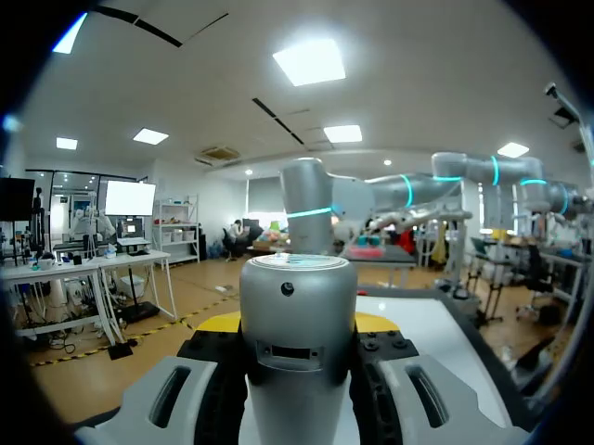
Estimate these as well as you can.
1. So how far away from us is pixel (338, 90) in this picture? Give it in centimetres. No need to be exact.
Around 192 centimetres.
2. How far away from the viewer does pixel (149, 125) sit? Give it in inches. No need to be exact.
About 85 inches.
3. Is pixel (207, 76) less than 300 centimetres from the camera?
Yes
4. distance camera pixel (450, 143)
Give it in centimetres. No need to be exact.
It's 268 centimetres away.
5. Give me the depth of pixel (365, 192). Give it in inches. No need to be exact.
That's 17 inches.
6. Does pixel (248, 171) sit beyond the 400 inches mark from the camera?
No
